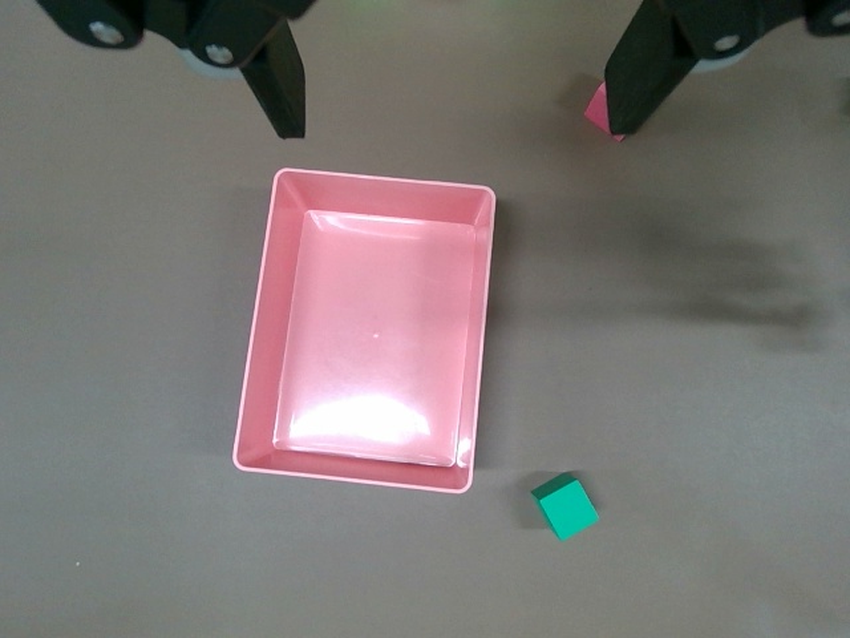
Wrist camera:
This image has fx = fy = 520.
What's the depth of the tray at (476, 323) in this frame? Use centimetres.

57.6 cm

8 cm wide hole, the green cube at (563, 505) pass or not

yes

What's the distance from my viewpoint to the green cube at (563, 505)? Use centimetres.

56.0 cm

